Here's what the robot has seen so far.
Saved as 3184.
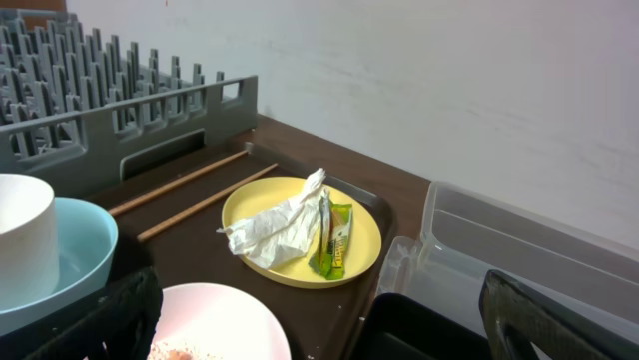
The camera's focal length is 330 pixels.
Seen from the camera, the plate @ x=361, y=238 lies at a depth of 38.0 centimetres.
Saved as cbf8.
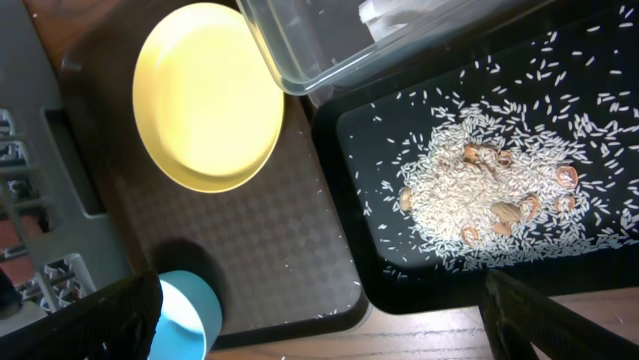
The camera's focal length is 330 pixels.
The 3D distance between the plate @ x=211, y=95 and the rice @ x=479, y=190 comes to 27.3 centimetres.
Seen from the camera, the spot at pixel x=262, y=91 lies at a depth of 31.6 centimetres.
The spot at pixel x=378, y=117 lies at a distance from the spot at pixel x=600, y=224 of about 18.5 centimetres.
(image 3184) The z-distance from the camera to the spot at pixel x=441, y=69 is 53.3 centimetres.
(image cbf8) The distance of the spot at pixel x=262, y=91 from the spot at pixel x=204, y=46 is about 8.1 centimetres.
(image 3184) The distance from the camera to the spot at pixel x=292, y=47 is 62.9 centimetres.
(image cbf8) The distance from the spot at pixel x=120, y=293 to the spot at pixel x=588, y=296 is 32.1 centimetres.
